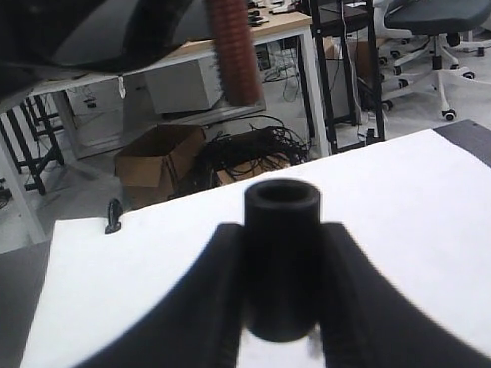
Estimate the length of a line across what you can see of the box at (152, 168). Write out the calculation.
Actual span ≈ 42.4 cm
Opposite edges: (124, 188), (203, 135)
Span in pixels = √((203 - 124)² + (188 - 135)²) = 95 px
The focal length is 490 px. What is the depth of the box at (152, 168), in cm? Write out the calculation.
Distance = focal length · actual span / span in pixels = 490 · 42.4 / 95 = 218.7 cm
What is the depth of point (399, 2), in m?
2.636
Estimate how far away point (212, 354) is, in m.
0.067
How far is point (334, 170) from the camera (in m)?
0.731
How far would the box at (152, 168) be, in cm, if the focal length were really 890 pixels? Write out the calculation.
Distance = focal length · actual span / span in pixels = 890 · 42.4 / 95 = 397.2 cm
